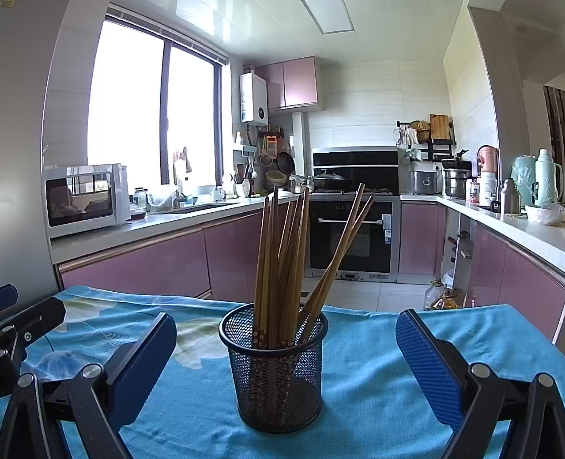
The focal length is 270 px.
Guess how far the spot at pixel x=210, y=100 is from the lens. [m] 2.298 m
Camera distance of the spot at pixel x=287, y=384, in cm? 18.2 cm
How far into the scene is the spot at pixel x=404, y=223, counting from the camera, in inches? 83.7 in
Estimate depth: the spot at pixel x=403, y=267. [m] 2.205 m
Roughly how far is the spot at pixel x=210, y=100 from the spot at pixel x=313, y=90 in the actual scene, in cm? 103.4 cm
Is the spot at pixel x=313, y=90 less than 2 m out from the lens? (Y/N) N
